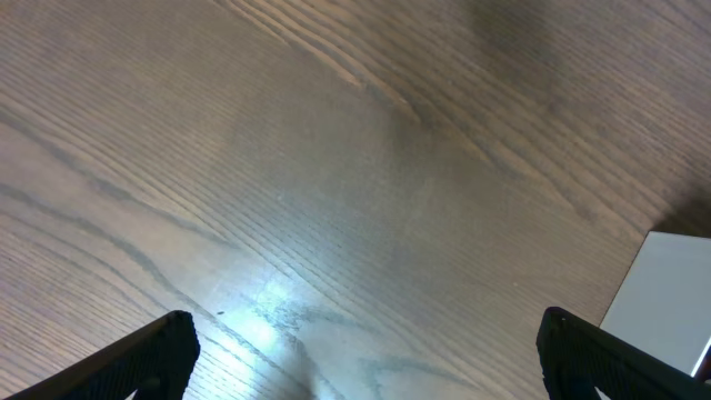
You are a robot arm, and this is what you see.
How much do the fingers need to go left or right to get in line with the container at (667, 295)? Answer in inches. right 9.4 inches
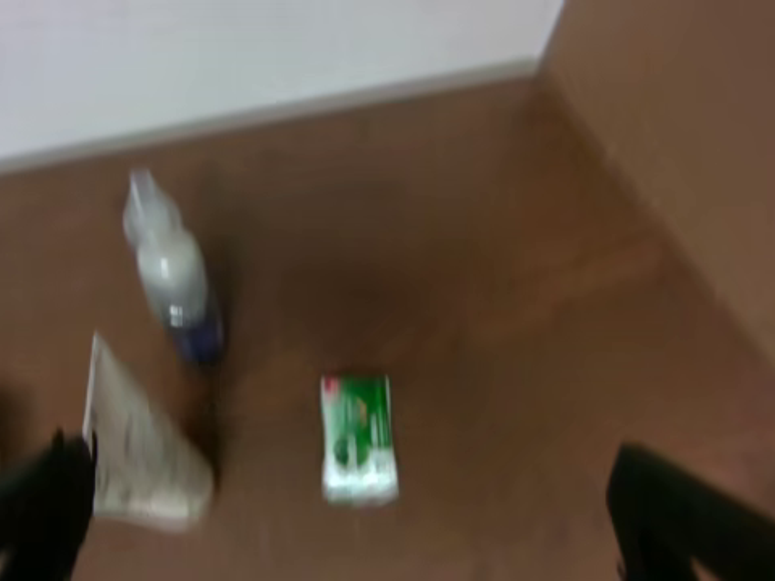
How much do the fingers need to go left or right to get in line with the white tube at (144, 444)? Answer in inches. left 4.3 inches
